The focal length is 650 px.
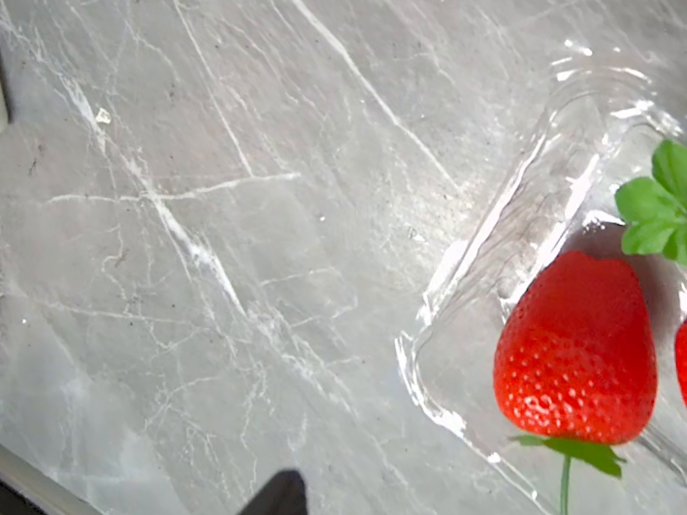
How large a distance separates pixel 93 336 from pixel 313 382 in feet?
0.393

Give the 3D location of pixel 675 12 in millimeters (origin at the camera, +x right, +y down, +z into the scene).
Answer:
(74, -51, 129)

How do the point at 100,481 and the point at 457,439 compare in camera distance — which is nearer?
the point at 457,439

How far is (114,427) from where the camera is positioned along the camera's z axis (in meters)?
0.345

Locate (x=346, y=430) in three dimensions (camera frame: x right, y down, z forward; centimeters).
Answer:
(0.4, 5.5, 25.2)

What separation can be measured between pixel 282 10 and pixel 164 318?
137mm

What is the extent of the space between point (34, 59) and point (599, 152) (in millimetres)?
224

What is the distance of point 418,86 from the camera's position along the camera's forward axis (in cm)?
18.0

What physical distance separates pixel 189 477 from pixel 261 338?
0.090 meters

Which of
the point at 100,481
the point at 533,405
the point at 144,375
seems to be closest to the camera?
the point at 533,405

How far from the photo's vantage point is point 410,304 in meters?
0.212

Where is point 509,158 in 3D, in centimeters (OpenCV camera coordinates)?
(4.4, -2.5, 17.1)

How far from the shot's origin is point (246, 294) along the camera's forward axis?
258mm

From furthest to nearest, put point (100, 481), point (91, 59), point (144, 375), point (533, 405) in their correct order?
point (100, 481) > point (144, 375) > point (91, 59) > point (533, 405)

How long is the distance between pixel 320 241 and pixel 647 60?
12.2cm

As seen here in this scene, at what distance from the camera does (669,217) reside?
0.127 meters

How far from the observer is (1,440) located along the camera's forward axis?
418 mm

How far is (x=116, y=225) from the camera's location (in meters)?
0.290

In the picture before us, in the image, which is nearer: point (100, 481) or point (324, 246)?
point (324, 246)

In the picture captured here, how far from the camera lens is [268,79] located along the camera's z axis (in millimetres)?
214

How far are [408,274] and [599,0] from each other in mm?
99

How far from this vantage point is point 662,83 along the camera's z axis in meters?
0.137

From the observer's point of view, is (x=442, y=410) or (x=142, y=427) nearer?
(x=442, y=410)
